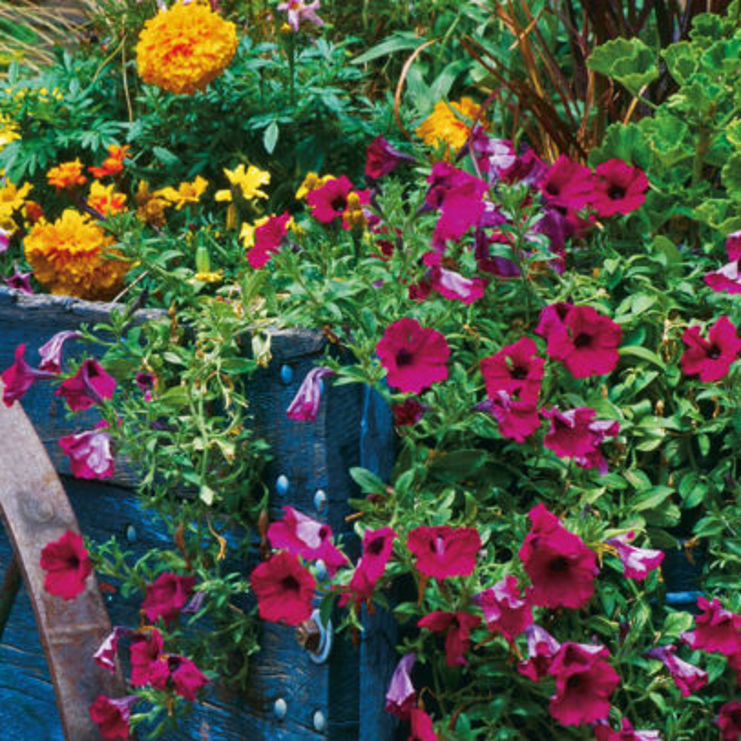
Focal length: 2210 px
Input: What's the yellow marigold flower at column 73, row 258's width?
Output: 9 cm
Input: How long do you think the magenta petunia flower at column 557, row 563 is?
Output: 7 cm
Input: Say which is more distant from the camera: the yellow marigold flower at column 73, row 258 or the magenta petunia flower at column 557, row 563.
Output: the yellow marigold flower
Input: Can you estimate how far the yellow marigold flower at column 73, row 258 is from the magenta petunia flower at column 557, row 563?
Output: 58 cm
